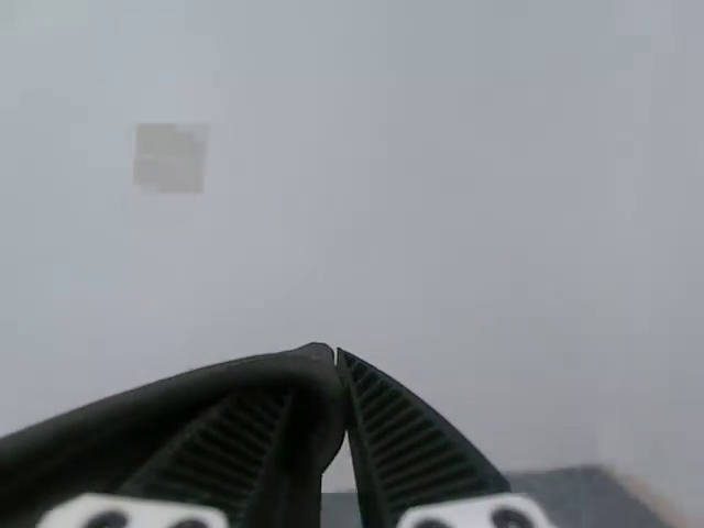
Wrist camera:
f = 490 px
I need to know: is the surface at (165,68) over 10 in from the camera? yes
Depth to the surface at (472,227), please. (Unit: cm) Approximately 48.1 cm.
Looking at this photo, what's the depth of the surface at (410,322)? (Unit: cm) Close to 49.6 cm.
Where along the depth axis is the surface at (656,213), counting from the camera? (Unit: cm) Roughly 49.7 cm from the viewpoint.
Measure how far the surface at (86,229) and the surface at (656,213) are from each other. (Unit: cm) They're about 54.5 cm apart.
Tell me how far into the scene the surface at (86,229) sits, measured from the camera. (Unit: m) Maybe 0.450 m.
